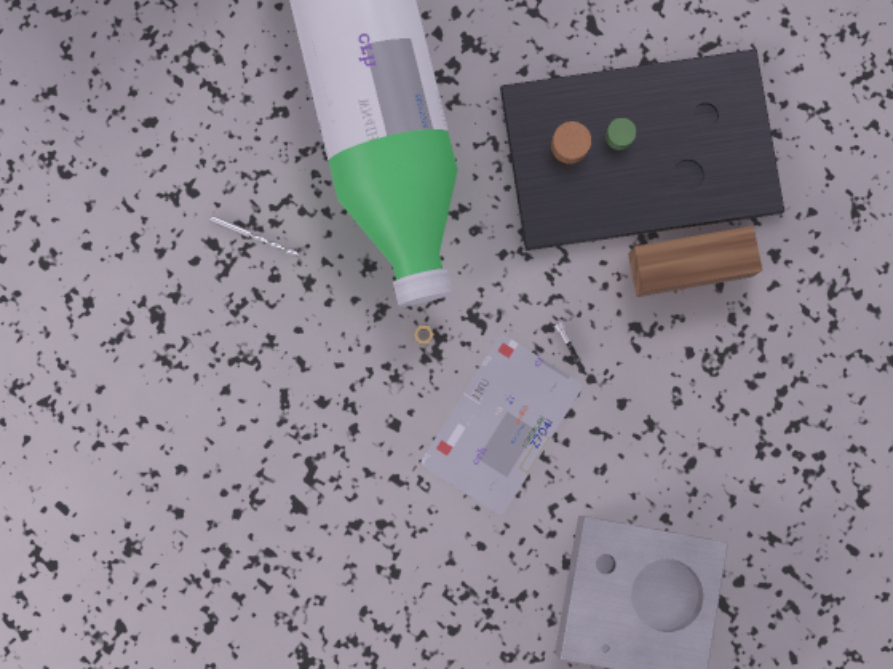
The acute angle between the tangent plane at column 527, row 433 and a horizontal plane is 0 degrees.
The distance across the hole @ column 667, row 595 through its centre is 0.038 metres.
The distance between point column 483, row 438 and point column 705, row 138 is 0.209 metres.
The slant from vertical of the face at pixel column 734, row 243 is 90 degrees.
